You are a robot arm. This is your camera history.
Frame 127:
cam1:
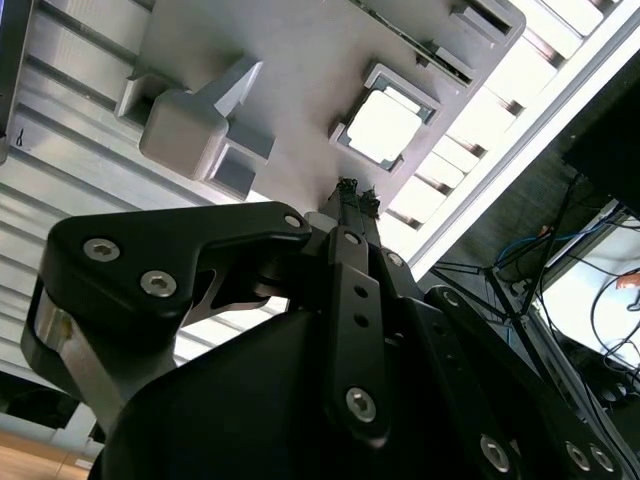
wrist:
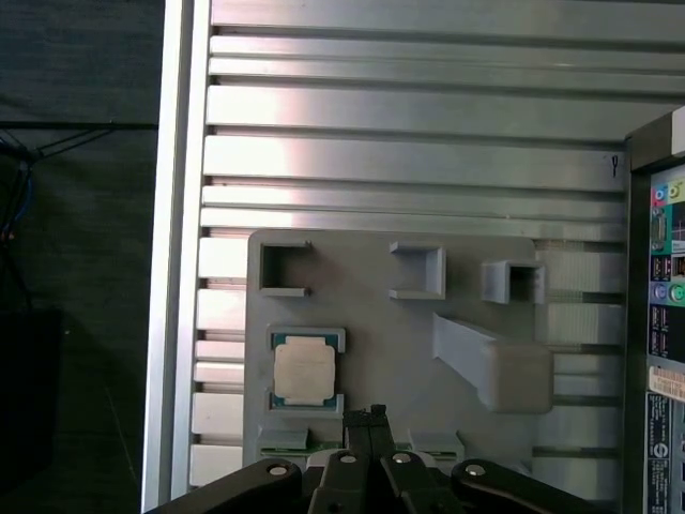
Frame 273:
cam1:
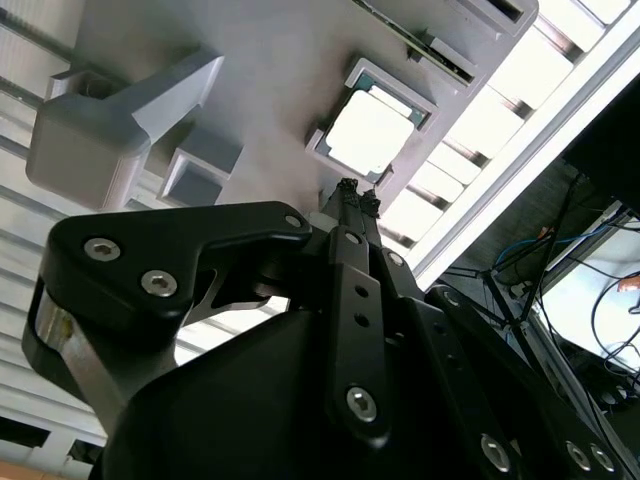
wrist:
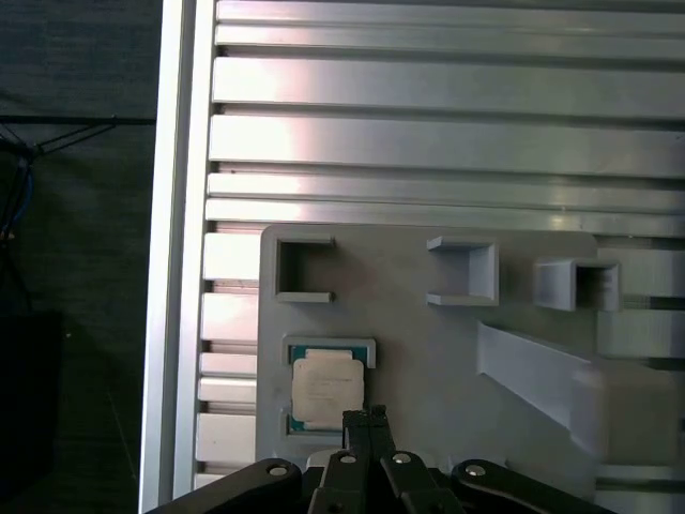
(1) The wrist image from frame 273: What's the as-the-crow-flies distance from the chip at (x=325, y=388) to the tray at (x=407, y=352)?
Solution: The distance separating the chip at (x=325, y=388) and the tray at (x=407, y=352) is roughly 5.7 cm.
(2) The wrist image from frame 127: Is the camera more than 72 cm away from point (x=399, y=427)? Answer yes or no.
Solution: no
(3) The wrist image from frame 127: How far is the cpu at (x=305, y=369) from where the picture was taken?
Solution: Seen from the camera, the cpu at (x=305, y=369) lies at a depth of 30.4 cm.
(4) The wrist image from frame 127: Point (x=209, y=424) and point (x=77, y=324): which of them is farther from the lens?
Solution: In terms of distance to the camera, between point (x=209, y=424) and point (x=77, y=324) the larger belongs to point (x=77, y=324).
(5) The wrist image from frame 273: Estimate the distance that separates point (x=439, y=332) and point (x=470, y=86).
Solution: The segment joining point (x=439, y=332) and point (x=470, y=86) has a length of 16.5 cm.
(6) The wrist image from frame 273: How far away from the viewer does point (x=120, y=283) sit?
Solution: The picture puts point (x=120, y=283) at a depth of 115.6 cm.
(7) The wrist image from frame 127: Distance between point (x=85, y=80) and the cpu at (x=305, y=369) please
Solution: The Euclidean distance from point (x=85, y=80) to the cpu at (x=305, y=369) measures 132.2 cm.
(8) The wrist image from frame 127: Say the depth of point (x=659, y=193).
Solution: Seen from the camera, point (x=659, y=193) lies at a depth of 30.1 cm.
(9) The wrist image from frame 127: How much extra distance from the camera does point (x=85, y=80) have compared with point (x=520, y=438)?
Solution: Point (x=85, y=80) is more remote from the camera than point (x=520, y=438) by 91.0 cm.
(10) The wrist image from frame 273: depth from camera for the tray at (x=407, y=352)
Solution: From the lens, the tray at (x=407, y=352) is about 27.2 cm away.
